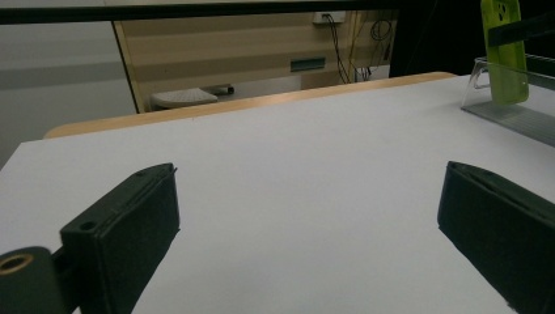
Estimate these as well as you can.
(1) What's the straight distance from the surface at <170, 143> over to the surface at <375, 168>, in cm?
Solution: About 23.4 cm.
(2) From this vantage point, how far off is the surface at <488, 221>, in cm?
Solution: Close to 7.5 cm.
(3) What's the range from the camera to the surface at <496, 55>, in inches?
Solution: Approximately 15.4 in.
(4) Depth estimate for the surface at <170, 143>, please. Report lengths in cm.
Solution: Looks like 33.8 cm.
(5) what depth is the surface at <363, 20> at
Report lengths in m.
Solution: That's 1.559 m.
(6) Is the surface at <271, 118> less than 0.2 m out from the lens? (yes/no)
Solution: No
